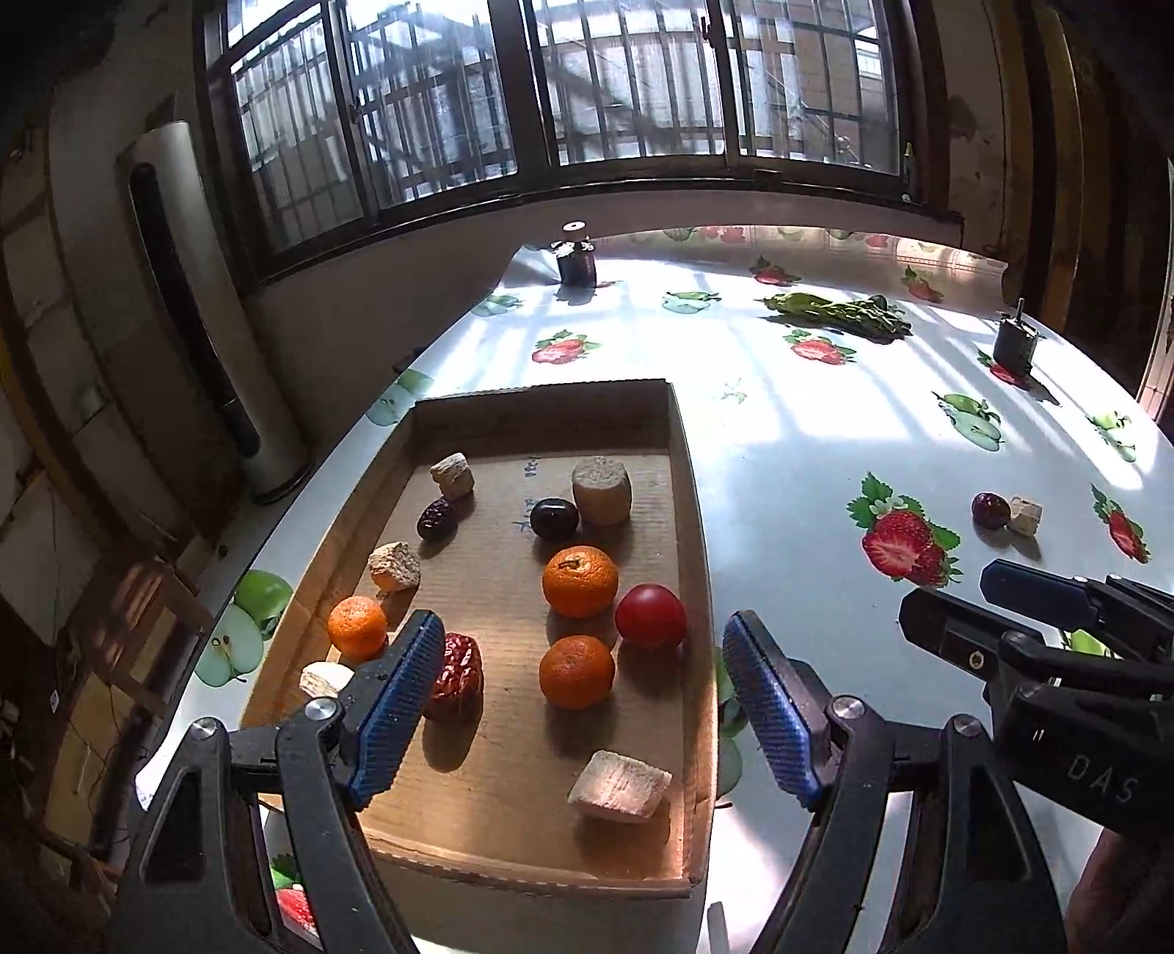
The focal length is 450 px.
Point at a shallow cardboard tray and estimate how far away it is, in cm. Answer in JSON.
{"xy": [694, 514], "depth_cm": 21.7}
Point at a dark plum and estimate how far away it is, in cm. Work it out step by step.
Position in the image: (555, 518)
Edges: (528, 521), (580, 521)
Span in the image = 580 - 528 = 52 px
Physical span ≈ 2.8 cm
Depth = focal length * physical span / span in the image = 450 * 2.8 / 52 = 24.2 cm
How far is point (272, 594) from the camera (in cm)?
23.8
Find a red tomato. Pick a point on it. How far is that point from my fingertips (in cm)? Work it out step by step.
Where the fingertips would meet: at (584, 612), depth ≈ 13.1 cm
Red tomato: at (650, 617), depth ≈ 18.5 cm
Ahead = object depth - fingertip depth = 18.5 - 13.1 = 5.4 cm
Right of the fingertips ≈ 2.8 cm
Down from the fingertips ≈ 1.7 cm
Distance = sqrt(ahead^2 + right^2 + down^2) = sqrt(5.4^2 + 2.8^2 + 1.7^2) = 6.3 cm
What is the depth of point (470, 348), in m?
0.488
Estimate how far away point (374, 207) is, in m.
1.268
